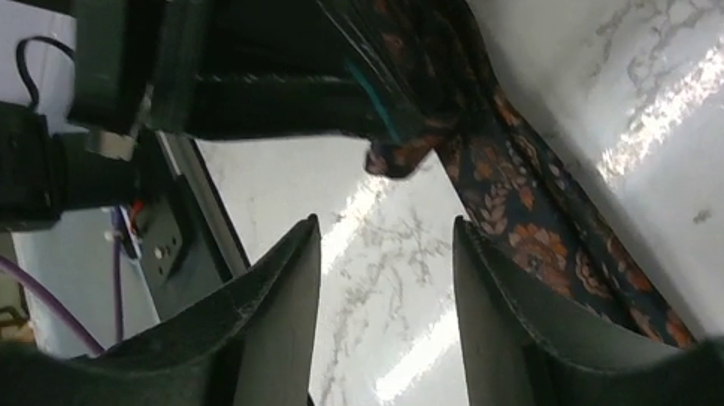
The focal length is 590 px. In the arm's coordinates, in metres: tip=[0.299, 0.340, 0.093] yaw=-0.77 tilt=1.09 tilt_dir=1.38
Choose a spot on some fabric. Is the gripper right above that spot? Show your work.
Fabric: at (518, 191)
Where the gripper would land: (538, 207)
Offset right in the picture ~ -0.008 m
Offset up in the picture ~ 0.005 m
Picture right, in the arm's axes = (cos(yaw), sin(yaw)) = (cos(-0.77), sin(-0.77)) = (0.718, -0.696)
Picture up, in the arm's axes = (-sin(yaw), cos(yaw)) = (0.696, 0.718)
Move = offset right * picture right + offset up * picture up = -0.008 * (0.718, -0.696) + 0.005 * (0.696, 0.718) = (-0.002, 0.009) m
Target = tip + move = (0.299, 0.340) + (-0.002, 0.009) = (0.297, 0.349) m
Length of the move = sqrt((-0.002)**2 + 0.009**2) = 0.009 m
Lined up (within 0.02 m)? 0.009 < 0.02, so yes
